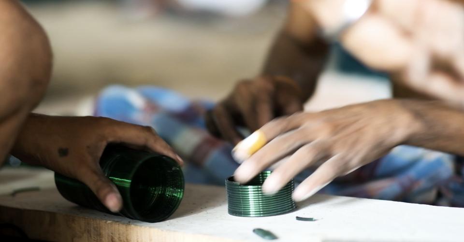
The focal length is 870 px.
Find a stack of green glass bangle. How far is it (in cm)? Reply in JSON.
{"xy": [256, 199], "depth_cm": 82.5}
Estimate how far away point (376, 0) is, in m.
1.202
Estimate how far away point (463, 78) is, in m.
1.124
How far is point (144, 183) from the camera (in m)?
0.858
